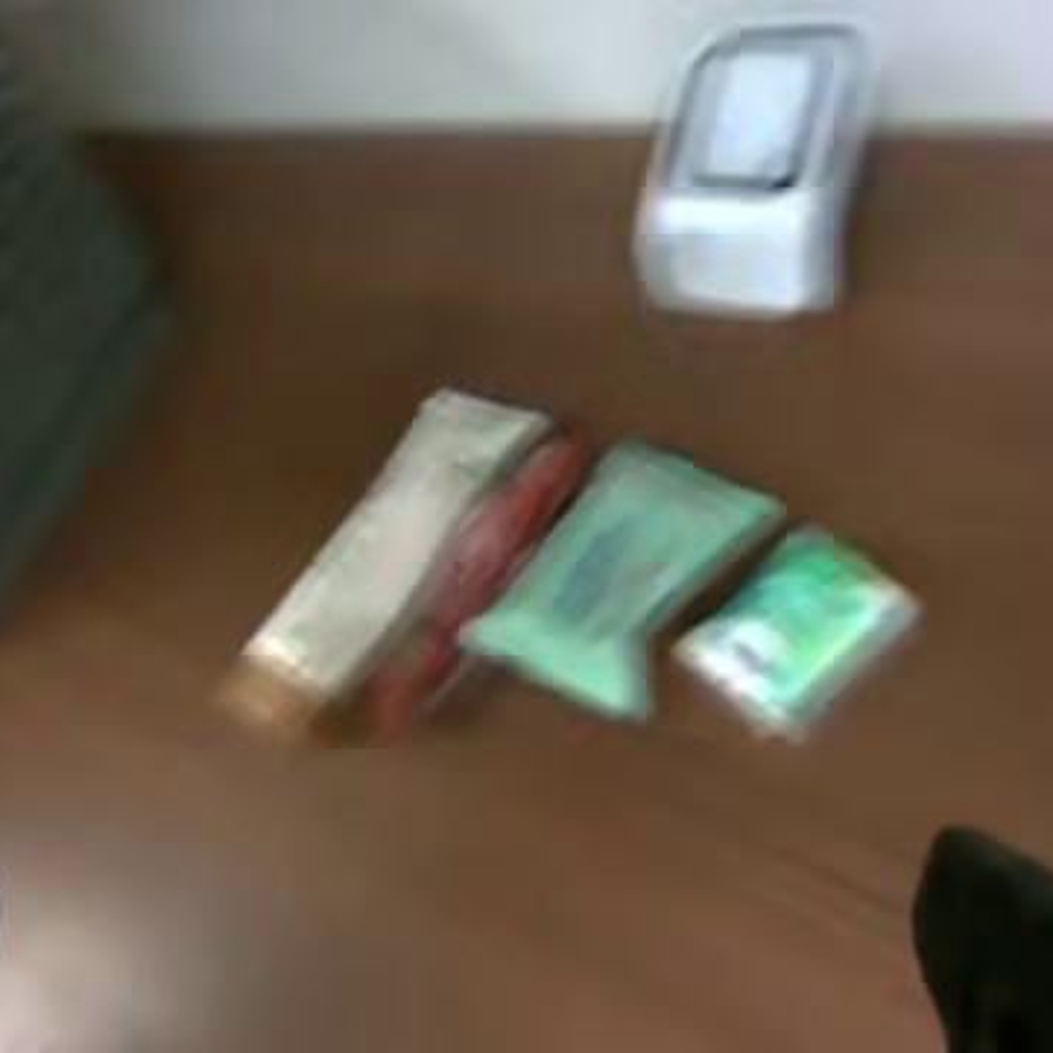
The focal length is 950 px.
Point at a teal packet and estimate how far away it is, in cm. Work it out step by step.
Location: (621, 571)
Opposite edges: (546, 685), (699, 468)
Apparent span = sqrt((699 - 546)**2 + (685 - 468)**2) = 266 px
Actual span ~ 12.7 cm
Distance = focal length * actual span / apparent span = 950 * 12.7 / 266 = 45.4 cm
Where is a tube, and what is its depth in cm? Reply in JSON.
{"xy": [387, 557], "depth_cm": 50.2}
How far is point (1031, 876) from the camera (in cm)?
7.9
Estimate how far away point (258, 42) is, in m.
0.73
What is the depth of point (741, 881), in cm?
37.8
